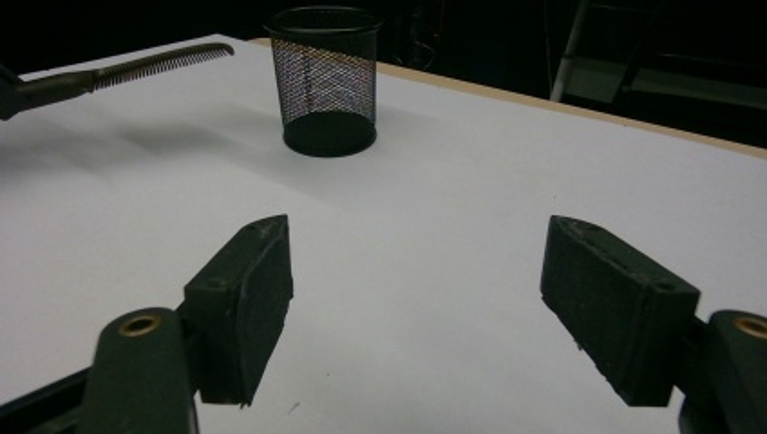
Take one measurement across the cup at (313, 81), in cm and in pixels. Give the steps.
Actual size: about 7.5 cm
Edge pixels: (277, 81), (375, 81)
Apparent size = 375 - 277 = 98 px
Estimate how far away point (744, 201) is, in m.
0.28
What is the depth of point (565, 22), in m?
1.54
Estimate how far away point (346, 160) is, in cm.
32.1
